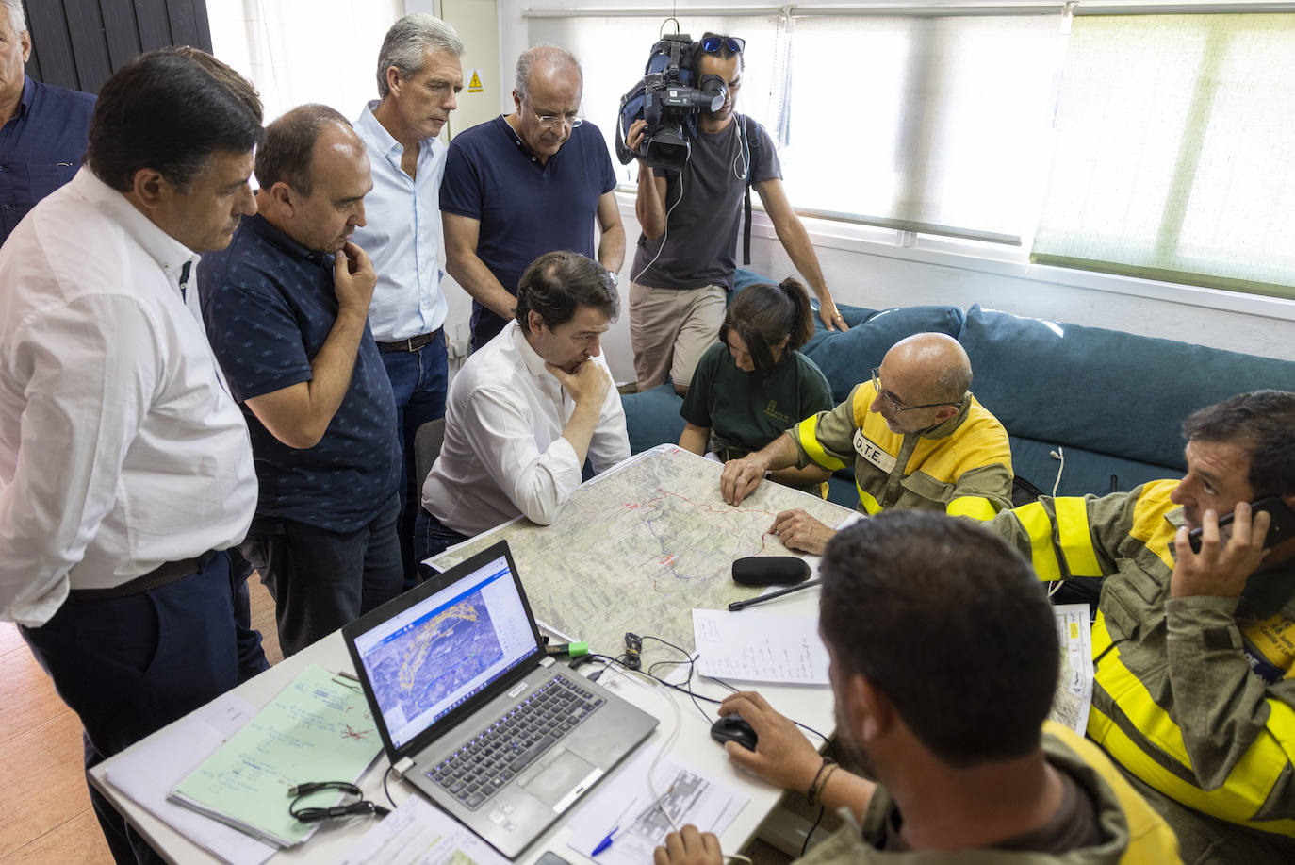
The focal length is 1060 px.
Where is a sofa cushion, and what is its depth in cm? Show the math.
Pixel: (873, 341)
Edge pixels: (819, 366), (956, 307)
Size in pixels = √((956 − 819)² + (366 − 307)²) = 149 px
Actual size ≈ 41.6 cm
Depth = focal length × actual size / size in pixels = 1060 × 41.6 / 149 = 295.9 cm
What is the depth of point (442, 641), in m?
1.363
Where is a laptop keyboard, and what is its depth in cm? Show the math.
Pixel: (515, 740)
Edge pixels: (447, 790), (585, 689)
Size in pixels = √((585 − 447)² + (790 − 689)²) = 171 px
Actual size ≈ 22.0 cm
Depth = focal length × actual size / size in pixels = 1060 × 22.0 / 171 = 136.4 cm
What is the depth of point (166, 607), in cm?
141.3
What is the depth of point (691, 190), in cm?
303.6
